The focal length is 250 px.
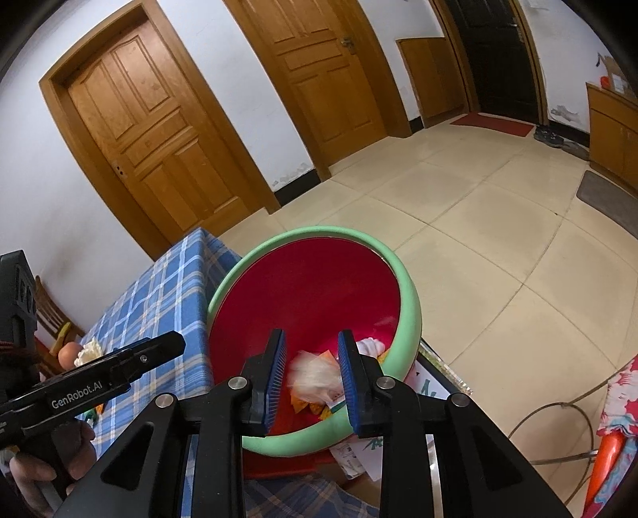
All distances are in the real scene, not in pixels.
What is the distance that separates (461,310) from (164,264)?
0.81 metres

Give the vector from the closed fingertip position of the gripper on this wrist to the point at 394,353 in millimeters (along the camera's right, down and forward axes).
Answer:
(51, 16, 19)

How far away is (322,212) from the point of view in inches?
56.19

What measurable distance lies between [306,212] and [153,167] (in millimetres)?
1157

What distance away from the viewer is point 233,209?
5.772 ft

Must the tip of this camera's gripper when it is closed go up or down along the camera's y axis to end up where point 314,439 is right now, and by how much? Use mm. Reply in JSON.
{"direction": "down", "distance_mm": 70}

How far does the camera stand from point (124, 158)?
1.22 meters

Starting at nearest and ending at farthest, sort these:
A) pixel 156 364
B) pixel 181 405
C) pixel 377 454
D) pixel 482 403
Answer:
pixel 181 405 < pixel 156 364 < pixel 377 454 < pixel 482 403

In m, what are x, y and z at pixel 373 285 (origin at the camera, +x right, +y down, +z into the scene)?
(0.073, 0.015, 0.294)

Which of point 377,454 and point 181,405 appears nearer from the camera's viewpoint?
point 181,405

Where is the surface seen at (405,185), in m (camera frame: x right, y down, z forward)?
(0.527, -0.503, 1.283)

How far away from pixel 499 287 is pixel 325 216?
38.89 inches

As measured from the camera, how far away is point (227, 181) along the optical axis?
5.400ft

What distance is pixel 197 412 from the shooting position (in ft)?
0.21

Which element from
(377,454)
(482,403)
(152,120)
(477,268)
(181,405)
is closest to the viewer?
(181,405)

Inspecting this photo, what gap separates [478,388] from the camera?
0.49 metres

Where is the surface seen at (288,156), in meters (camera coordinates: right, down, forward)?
(-0.170, -0.788, 1.535)

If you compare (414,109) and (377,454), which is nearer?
(377,454)

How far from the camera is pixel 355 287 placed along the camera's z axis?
32.9cm

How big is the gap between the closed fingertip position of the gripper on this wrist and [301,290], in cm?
21.7

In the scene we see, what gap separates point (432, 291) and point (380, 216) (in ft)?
1.74

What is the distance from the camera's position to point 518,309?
22.38 inches

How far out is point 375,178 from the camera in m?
1.46

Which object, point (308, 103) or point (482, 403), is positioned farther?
point (308, 103)

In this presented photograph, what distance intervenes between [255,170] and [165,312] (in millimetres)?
1416

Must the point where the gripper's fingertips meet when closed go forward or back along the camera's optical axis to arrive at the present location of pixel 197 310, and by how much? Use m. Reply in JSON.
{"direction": "forward", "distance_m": 0.130}

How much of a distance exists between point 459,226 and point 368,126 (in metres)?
1.43
